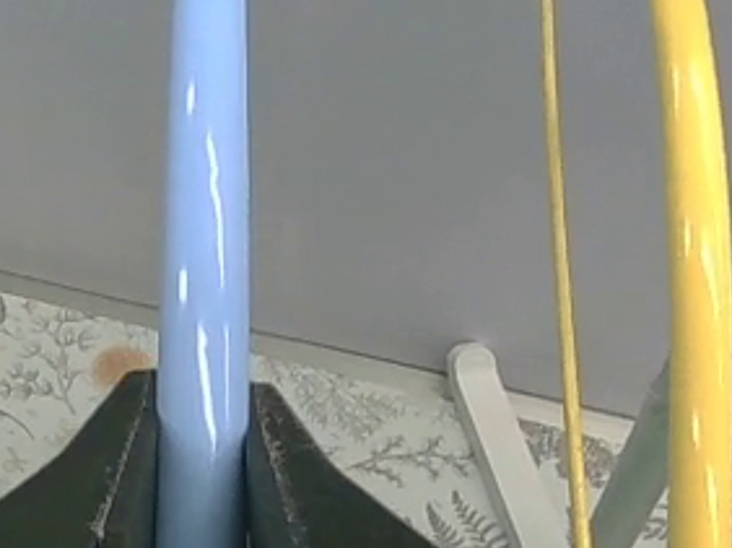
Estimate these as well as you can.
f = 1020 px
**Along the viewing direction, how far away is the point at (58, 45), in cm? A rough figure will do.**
About 59 cm

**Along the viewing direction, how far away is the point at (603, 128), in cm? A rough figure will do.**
About 57 cm

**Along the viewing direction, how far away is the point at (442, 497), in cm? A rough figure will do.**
About 67 cm

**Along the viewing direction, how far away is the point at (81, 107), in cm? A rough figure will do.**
About 63 cm

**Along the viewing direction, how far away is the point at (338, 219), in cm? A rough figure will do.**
About 66 cm

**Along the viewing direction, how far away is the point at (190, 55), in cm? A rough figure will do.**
About 14 cm

